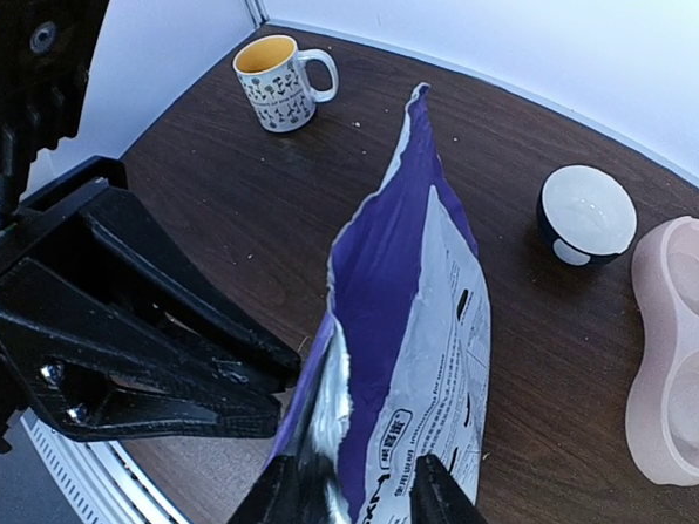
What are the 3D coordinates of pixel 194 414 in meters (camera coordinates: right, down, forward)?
(-0.043, 0.042, 0.100)

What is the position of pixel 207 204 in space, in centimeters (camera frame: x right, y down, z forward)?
(-19.7, -7.9, 52.3)

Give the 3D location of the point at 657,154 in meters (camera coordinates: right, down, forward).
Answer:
(0.454, -0.158, 0.450)

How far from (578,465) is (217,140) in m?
0.639

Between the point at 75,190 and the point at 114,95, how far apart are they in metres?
0.641

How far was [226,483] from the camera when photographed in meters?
0.360

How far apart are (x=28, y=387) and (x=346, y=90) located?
22.86 inches

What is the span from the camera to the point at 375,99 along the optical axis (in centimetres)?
55.8

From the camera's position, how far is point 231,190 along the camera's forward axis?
1.722 feet

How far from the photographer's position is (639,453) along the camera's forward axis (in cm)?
29.0

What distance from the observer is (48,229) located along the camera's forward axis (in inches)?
3.61

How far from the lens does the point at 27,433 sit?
0.411 meters

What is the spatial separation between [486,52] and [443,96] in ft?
0.352

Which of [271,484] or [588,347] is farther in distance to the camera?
[588,347]

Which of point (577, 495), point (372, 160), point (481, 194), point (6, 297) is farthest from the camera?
point (372, 160)

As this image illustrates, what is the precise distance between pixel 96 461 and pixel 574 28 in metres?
0.826

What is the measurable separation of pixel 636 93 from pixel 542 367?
0.392 m

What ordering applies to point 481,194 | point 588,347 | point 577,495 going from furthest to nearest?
point 481,194
point 588,347
point 577,495

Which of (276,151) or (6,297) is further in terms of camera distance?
(276,151)

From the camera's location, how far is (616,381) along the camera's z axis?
1.109ft

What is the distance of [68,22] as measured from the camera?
0.062 m

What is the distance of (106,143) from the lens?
62.4 cm

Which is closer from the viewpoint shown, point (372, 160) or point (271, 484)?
point (271, 484)
